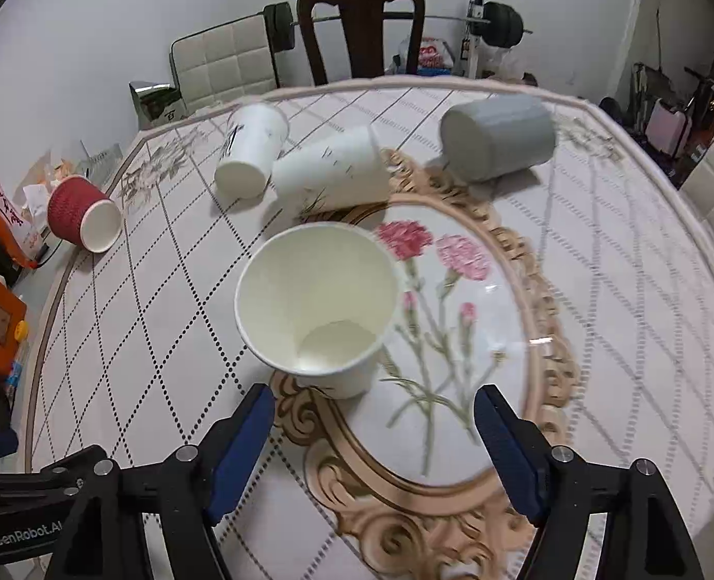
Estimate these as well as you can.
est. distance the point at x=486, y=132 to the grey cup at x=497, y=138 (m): 0.011
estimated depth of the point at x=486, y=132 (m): 0.234
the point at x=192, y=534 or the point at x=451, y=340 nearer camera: point at x=192, y=534
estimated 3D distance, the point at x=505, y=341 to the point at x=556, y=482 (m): 0.156
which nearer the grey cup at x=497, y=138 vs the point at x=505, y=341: point at x=505, y=341
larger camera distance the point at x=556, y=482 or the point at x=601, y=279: point at x=601, y=279
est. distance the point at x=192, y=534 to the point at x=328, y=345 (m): 0.169
